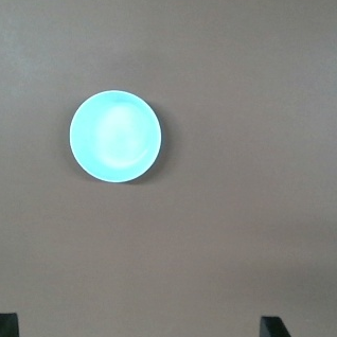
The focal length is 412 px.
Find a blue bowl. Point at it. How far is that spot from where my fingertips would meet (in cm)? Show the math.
Where the fingertips would meet: pixel (143, 325), depth ~ 16.4 cm
Blue bowl: pixel (116, 136), depth ~ 57.7 cm
Forward = object depth - fingertip depth = 57.7 - 16.4 = 41.3 cm
Right of the fingertips ~ -6.5 cm
Down from the fingertips ~ -11.6 cm
Straight-line distance = sqrt(forward**2 + right**2 + down**2) = sqrt(41.3**2 + (-6.5)**2 + (-11.6)**2) = 43.4 cm
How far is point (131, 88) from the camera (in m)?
0.572
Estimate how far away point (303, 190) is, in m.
0.585
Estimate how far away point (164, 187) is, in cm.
59.0
